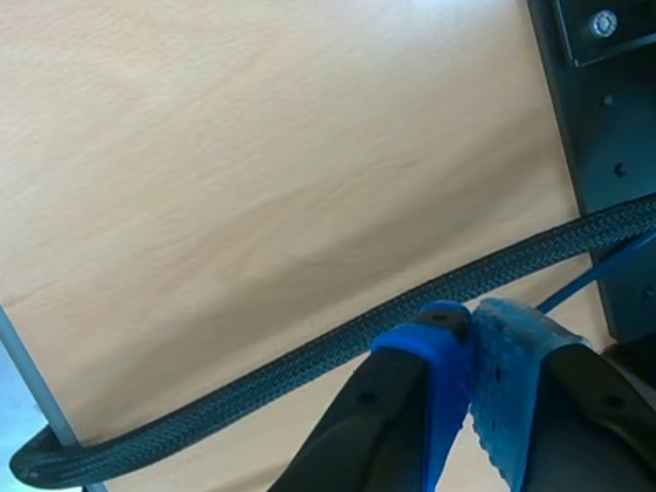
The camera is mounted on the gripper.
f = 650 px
what is distance of pixel (113,299) to the camera
1) 0.446 m
2) 0.268 m
=> 2
what is distance of pixel (80,264) to the camera
1) 0.264 m
2) 0.476 m
3) 1.537 m
4) 0.855 m
=> 1
what is distance of pixel (535,441) to the camera
1) 0.152 m
2) 0.067 m
3) 0.101 m
=> 3
